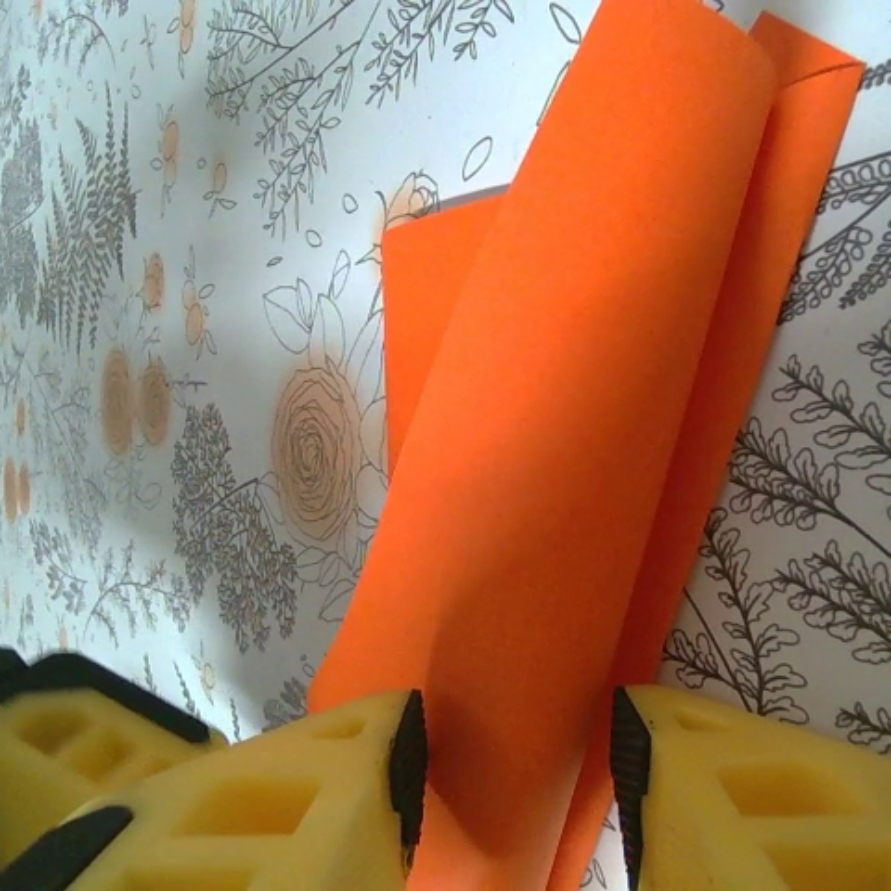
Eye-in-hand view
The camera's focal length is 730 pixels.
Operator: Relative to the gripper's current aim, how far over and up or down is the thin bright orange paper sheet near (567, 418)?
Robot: The move is 0.005 m to the right and 0.041 m up.
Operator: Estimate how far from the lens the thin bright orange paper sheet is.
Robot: Approximately 0.077 m.
